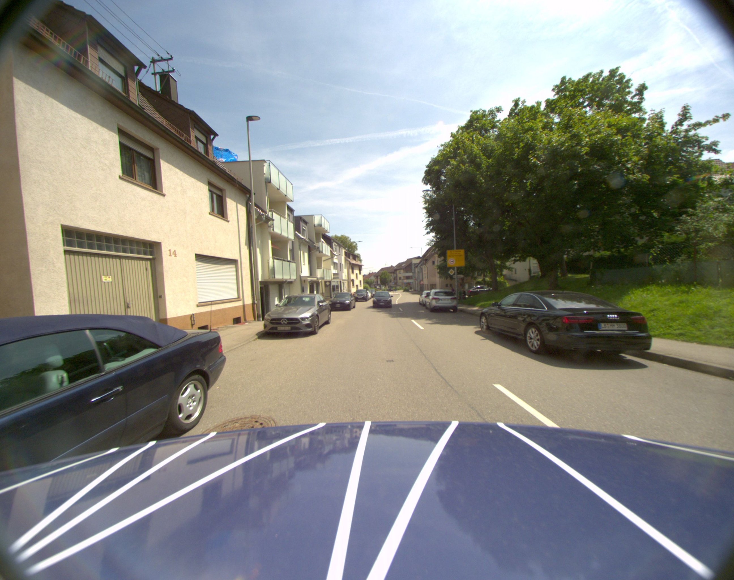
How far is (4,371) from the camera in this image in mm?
1626

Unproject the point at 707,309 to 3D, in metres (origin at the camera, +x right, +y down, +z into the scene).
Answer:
(9.05, 0.45, 6.88)

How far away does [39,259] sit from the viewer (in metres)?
5.05

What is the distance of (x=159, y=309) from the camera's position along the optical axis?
26.0 ft

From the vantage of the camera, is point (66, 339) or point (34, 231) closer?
point (66, 339)

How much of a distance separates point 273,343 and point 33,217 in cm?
573

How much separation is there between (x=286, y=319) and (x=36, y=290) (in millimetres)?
5146

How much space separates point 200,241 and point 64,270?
14.1 feet

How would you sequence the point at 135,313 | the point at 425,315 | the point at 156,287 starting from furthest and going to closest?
1. the point at 425,315
2. the point at 156,287
3. the point at 135,313

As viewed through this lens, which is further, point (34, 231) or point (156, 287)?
point (156, 287)

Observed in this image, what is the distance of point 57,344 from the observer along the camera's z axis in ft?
6.64

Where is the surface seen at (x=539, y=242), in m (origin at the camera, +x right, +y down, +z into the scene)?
(10.88, -3.19, 16.36)

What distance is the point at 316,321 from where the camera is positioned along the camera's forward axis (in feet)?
30.1

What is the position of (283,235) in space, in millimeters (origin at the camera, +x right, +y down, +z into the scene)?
(-5467, -3724, 16625)

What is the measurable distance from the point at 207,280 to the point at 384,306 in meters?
15.0

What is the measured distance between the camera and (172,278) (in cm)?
832

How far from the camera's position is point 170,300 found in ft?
26.9

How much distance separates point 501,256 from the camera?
28.8m

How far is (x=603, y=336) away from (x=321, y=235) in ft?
92.9

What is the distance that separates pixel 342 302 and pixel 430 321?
26.3 feet

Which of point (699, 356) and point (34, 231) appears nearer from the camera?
point (34, 231)

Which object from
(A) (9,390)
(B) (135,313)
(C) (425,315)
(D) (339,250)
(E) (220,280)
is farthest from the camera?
(D) (339,250)

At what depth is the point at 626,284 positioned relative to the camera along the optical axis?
1088cm
